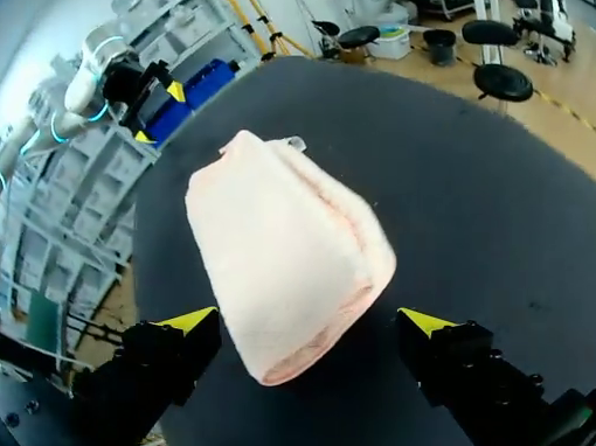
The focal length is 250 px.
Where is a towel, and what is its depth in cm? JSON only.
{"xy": [297, 252], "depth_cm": 23.9}
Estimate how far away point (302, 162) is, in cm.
32.9
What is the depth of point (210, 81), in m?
1.43
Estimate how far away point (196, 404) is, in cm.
24.4
